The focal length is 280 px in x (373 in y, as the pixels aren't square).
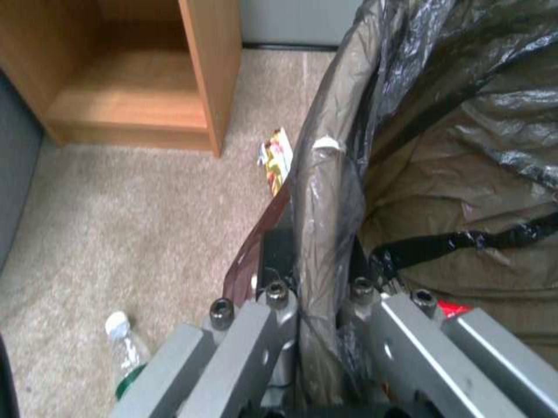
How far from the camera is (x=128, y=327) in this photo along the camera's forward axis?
0.50 m

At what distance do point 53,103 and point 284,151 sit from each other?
0.54 meters

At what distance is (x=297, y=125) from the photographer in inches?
27.62

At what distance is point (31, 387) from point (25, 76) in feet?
1.50

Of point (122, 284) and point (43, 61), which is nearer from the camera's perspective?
point (122, 284)

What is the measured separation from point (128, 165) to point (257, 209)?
319 millimetres

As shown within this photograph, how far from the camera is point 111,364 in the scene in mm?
497

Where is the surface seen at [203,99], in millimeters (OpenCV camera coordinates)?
(-145, -170, 559)

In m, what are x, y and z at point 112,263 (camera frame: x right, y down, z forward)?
(-0.327, 0.071, 0.568)

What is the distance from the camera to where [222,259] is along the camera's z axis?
22.09 inches

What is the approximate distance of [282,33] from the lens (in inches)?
30.99

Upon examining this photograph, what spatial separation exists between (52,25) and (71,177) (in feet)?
0.86

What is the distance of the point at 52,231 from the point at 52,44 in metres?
0.33

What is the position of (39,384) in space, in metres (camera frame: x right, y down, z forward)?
(-0.406, 0.215, 0.489)

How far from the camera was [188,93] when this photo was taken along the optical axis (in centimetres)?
66.9

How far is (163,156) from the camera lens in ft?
2.21

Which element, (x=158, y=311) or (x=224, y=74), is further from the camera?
(x=224, y=74)

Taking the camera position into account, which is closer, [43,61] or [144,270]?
[144,270]

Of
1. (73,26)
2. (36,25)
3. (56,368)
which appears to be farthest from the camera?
(73,26)

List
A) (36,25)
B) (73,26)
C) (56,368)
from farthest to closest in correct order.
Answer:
(73,26), (36,25), (56,368)

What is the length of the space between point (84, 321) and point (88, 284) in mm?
54

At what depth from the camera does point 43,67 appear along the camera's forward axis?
0.63 meters

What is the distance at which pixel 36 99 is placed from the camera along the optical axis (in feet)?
2.04
